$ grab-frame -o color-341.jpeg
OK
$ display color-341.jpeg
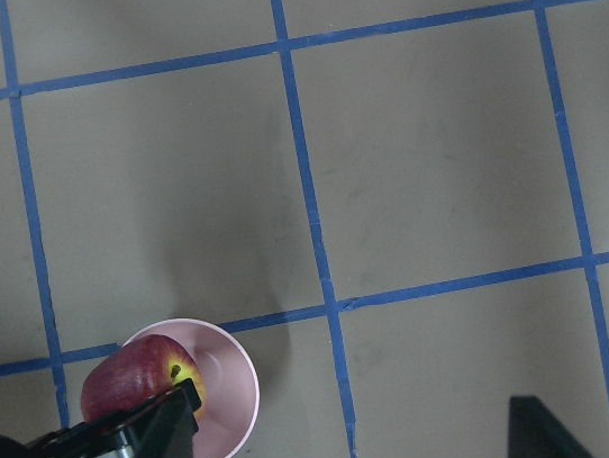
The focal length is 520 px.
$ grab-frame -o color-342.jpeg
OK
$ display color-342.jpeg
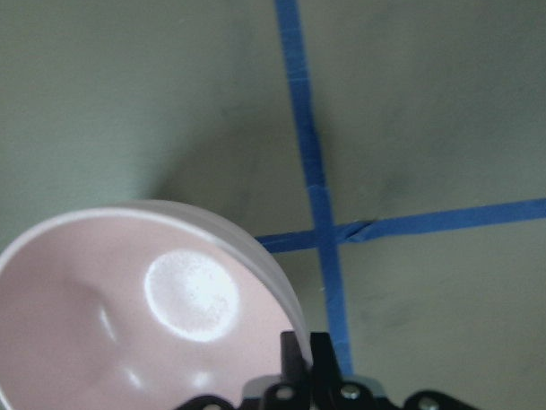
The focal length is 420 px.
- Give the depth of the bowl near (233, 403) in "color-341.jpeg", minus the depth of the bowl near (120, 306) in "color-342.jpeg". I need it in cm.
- 24.9 cm
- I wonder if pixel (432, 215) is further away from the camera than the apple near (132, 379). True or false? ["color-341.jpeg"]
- true
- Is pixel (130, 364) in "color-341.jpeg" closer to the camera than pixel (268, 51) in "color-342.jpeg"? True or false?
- false
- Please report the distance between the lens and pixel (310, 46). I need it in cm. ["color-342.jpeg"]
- approximately 18.2 cm
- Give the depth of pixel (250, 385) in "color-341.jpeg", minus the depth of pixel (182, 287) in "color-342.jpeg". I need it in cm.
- 22.9 cm
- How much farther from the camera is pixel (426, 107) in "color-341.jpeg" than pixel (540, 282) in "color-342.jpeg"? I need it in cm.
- 26.0 cm
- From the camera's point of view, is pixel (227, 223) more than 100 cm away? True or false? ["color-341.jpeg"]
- false
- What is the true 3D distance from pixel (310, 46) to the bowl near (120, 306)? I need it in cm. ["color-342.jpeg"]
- approximately 14.7 cm
